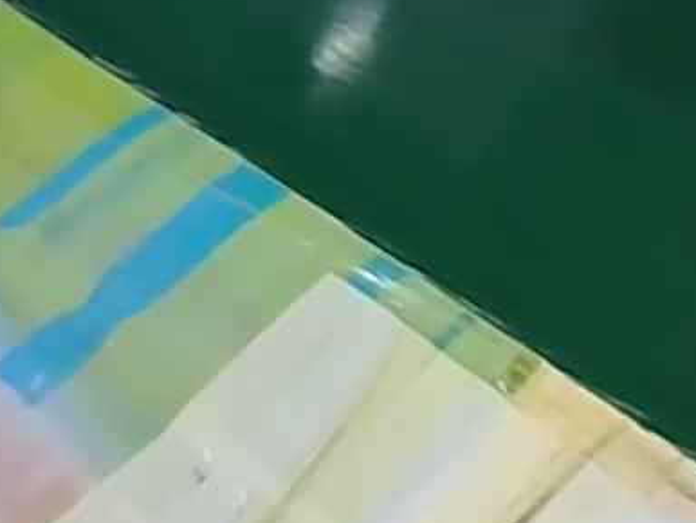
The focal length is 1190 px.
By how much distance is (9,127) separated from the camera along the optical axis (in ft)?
2.158

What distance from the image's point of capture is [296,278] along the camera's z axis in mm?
571

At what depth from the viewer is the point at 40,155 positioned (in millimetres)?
641

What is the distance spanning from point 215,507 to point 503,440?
0.416 feet

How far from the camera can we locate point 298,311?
560mm

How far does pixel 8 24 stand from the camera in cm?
71.3

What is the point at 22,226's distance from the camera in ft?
2.001

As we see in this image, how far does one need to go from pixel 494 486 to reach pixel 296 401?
0.095 meters

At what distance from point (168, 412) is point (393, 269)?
130mm

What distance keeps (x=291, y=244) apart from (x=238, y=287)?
36mm

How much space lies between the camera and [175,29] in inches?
70.21

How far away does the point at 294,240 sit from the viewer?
586 mm

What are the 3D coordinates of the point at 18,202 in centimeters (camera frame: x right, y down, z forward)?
(-17.1, -3.1, 62.1)

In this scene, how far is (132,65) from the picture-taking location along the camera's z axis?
5.906 ft

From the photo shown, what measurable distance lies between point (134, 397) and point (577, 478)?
19.8cm

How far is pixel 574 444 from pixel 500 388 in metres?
0.043

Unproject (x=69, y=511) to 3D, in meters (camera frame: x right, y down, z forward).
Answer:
(-0.117, 0.105, 0.505)

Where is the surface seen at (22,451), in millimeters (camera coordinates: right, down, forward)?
(-142, 83, 524)
